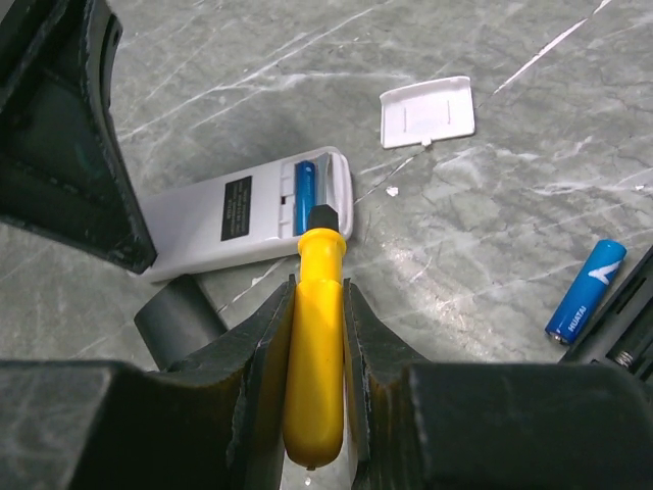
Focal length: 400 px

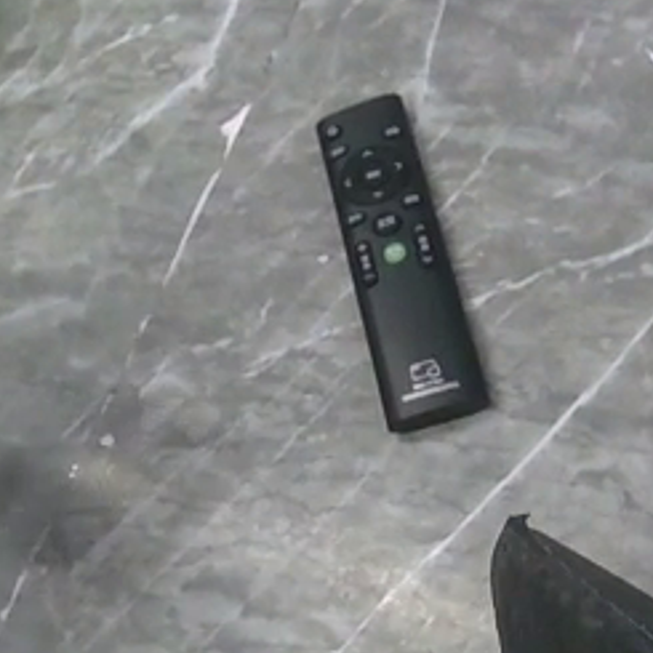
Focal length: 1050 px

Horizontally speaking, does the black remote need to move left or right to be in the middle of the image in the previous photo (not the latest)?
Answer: left
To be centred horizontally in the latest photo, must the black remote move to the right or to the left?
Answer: left
